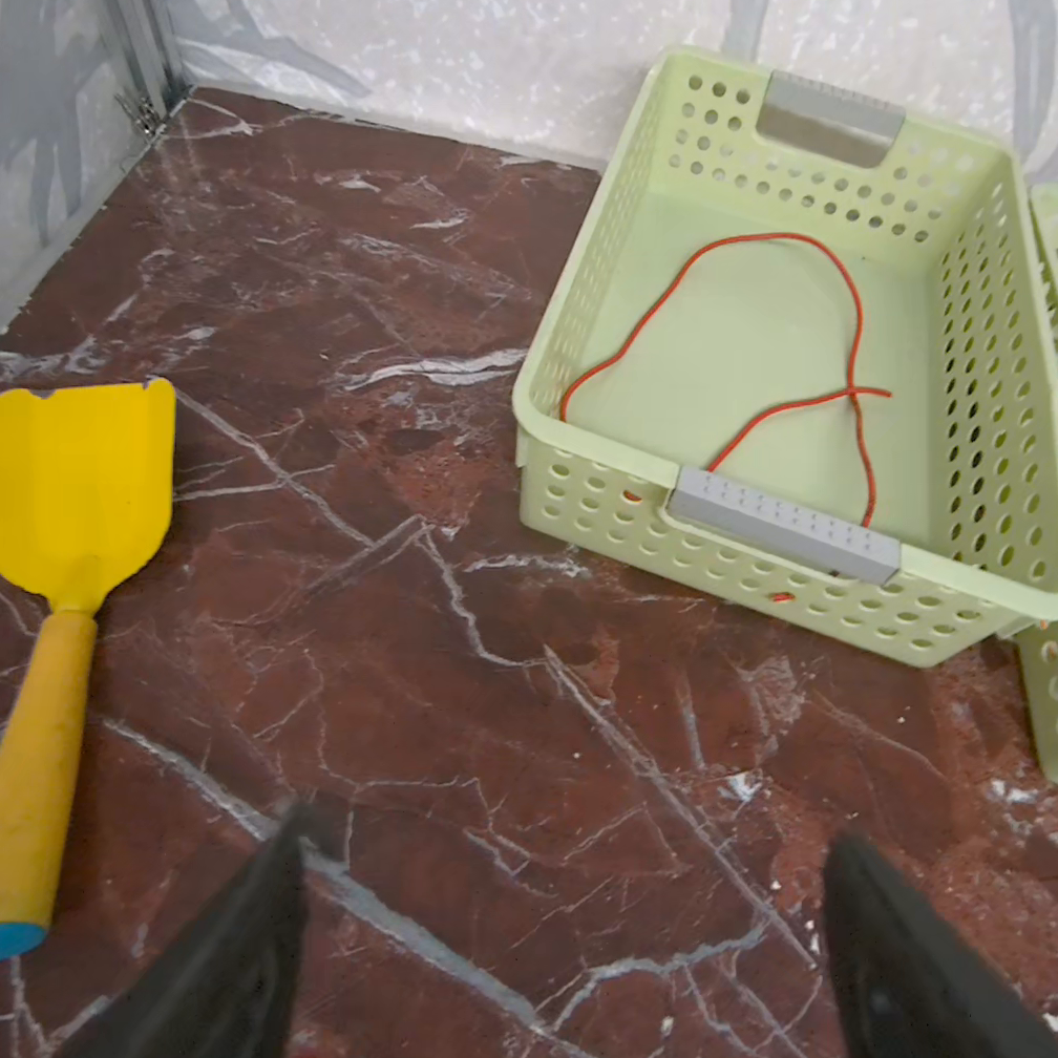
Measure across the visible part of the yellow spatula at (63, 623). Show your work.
Actual size ≈ 19.9 cm
Opposite edges: (33, 946), (86, 387)
Apparent size = √((86 - 33)² + (946 - 387)²) = 562 px
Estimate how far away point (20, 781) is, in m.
0.220
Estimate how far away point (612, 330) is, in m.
0.395
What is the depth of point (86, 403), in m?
0.304
